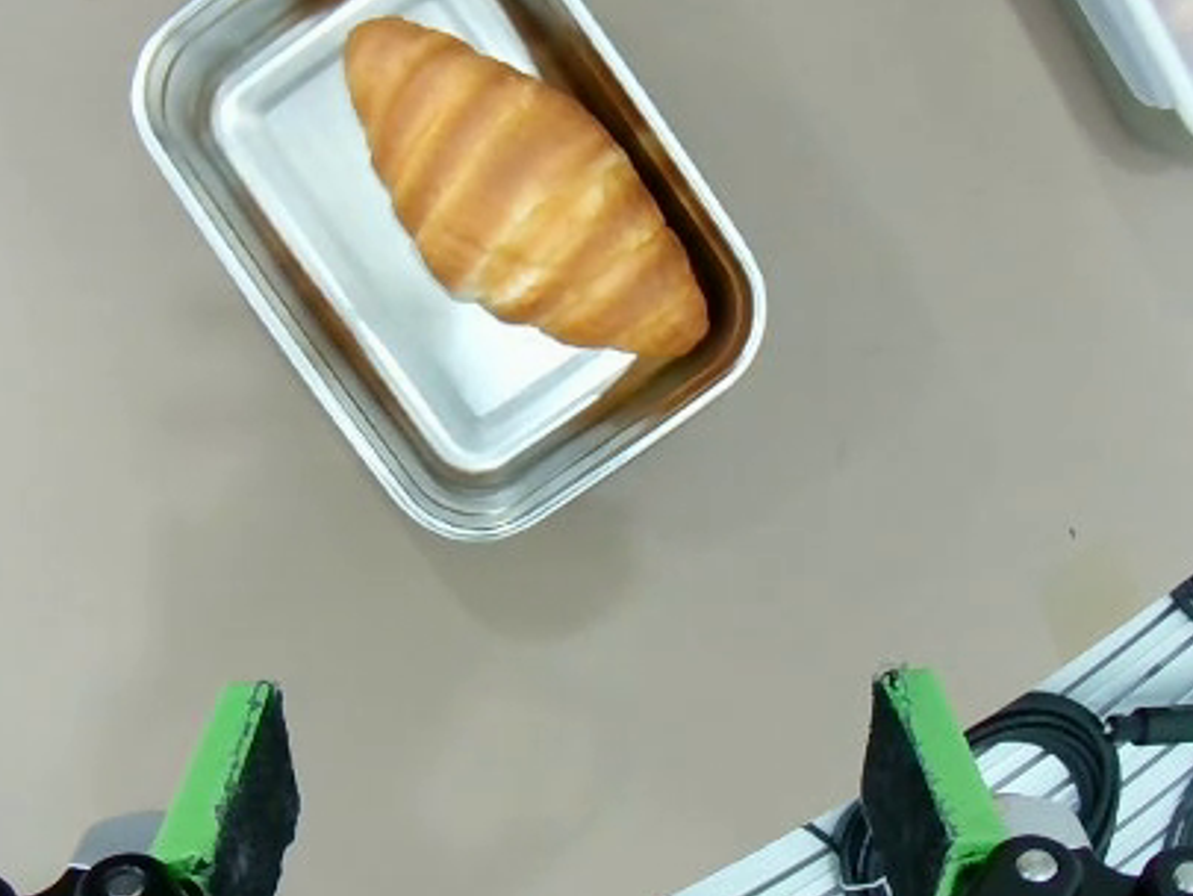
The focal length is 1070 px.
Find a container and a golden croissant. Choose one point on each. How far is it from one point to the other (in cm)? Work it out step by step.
Container: at (481, 422), depth ≈ 36.5 cm
Golden croissant: at (522, 201), depth ≈ 31.0 cm
Offset in the image plane ≈ 6.7 cm
Depth offset = 36.5 - 31.0 = 5.5 cm
Total distance = √(offset in the image plane² + depth offset²) = √(6.7² + 5.5²) = 8.7 cm
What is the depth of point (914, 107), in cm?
35.9
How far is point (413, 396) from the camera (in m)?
0.36
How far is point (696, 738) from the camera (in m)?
0.39
